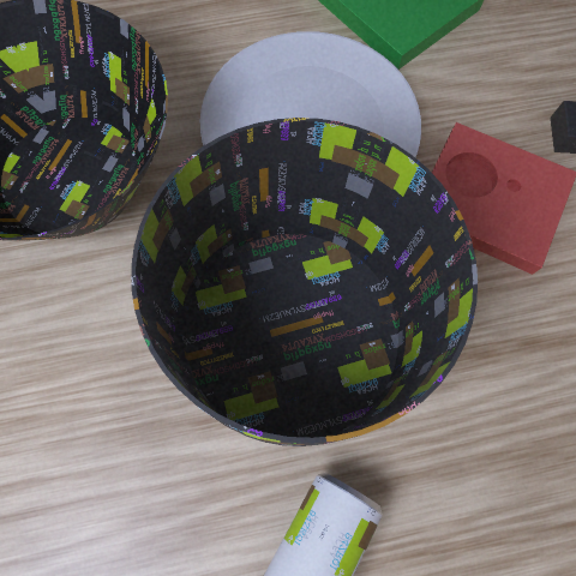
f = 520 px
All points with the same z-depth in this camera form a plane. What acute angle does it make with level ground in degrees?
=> approx. 19 deg
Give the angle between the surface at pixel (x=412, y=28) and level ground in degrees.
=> approx. 0 deg
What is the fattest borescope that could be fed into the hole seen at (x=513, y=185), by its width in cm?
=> approx. 1.3 centimetres
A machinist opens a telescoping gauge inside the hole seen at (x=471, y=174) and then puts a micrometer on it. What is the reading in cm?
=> approx. 4.7 centimetres
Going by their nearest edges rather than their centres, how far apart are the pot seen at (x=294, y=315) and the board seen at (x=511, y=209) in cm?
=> approx. 6.0 centimetres
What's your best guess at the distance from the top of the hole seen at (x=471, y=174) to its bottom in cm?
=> approx. 1.3 centimetres
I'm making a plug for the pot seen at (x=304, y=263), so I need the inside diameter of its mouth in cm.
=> approx. 18.6 centimetres
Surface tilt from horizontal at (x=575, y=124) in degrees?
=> approx. 0 deg
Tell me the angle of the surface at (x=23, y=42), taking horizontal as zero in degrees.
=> approx. 66 deg
